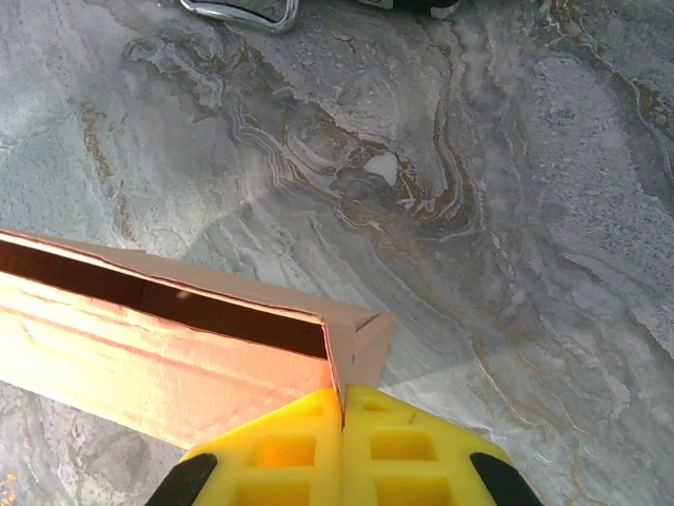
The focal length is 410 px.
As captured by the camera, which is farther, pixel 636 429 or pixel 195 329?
pixel 636 429

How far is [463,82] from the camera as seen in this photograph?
254mm

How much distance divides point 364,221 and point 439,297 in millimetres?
60

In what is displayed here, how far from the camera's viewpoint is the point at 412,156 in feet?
0.80

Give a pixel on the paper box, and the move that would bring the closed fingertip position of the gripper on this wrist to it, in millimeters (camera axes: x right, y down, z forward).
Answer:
(158, 348), offset (-53, -8, 26)

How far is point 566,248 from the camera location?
21.5 cm

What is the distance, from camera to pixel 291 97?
0.27 metres

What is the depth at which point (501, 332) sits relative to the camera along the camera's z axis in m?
0.21

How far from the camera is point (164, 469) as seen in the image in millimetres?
216

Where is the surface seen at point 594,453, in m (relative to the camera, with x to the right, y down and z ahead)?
(0.117, 0.092, 0.187)

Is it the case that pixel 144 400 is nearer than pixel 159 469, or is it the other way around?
pixel 144 400

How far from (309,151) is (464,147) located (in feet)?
0.31

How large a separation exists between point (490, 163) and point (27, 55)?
1.191 ft

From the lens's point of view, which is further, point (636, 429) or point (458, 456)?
point (636, 429)

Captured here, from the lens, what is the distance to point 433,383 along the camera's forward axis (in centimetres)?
20.7

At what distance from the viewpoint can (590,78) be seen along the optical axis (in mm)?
241

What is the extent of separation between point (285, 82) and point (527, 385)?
23.3cm

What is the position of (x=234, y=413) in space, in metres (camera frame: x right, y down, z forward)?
(-0.029, 0.045, 0.114)
